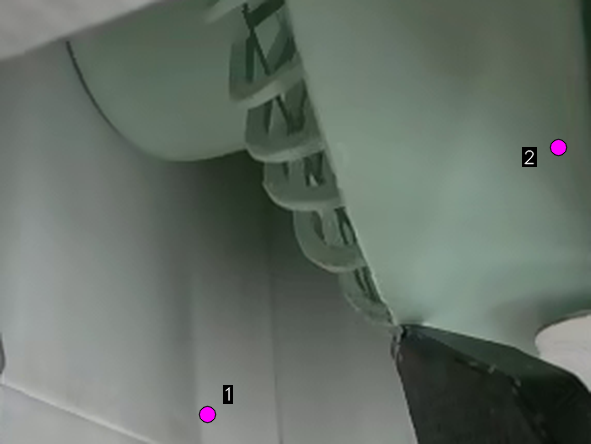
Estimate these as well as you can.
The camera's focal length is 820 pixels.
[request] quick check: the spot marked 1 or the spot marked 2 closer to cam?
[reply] spot marked 2
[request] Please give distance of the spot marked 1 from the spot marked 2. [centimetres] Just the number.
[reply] 12.3
